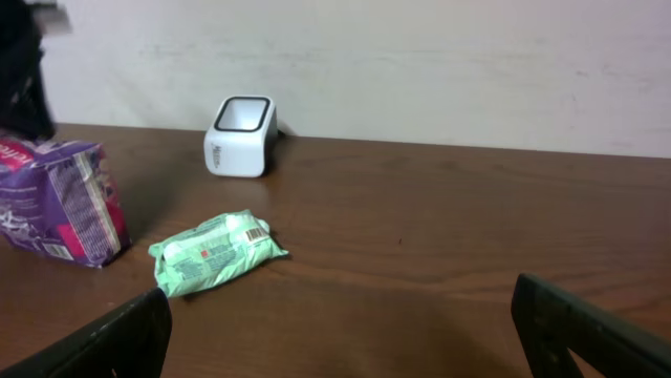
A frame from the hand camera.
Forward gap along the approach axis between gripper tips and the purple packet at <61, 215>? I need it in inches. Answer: Roughly 7 inches.
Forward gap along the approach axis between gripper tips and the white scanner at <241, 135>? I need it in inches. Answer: Roughly 15 inches.
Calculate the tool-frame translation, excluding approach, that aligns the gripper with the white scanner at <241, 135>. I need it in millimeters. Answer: The sideways and vertical offset from the gripper's axis to the white scanner at <241, 135> is 128 millimeters to the left and 59 millimeters down.
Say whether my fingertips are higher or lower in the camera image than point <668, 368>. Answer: The fingertips are higher in the camera image.
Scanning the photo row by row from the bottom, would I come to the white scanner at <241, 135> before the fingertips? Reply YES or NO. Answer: NO.
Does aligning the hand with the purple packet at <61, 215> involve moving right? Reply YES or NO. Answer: NO
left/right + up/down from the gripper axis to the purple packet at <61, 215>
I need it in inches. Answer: The gripper should go 10 inches to the left and 3 inches down.
